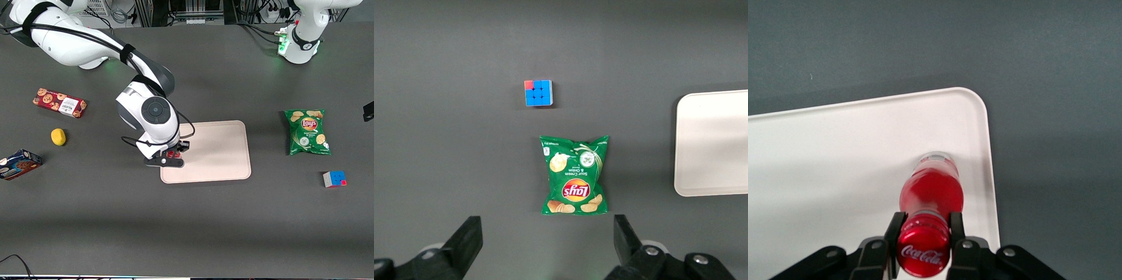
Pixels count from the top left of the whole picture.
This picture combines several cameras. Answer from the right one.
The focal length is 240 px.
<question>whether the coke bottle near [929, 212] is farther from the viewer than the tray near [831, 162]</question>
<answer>No.</answer>
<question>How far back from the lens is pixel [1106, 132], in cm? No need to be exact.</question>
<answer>29 cm.</answer>
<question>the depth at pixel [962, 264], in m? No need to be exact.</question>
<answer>0.09 m.</answer>
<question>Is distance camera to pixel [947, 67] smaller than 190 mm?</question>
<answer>No.</answer>
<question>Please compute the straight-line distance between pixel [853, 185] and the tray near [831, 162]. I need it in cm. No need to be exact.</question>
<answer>4 cm.</answer>
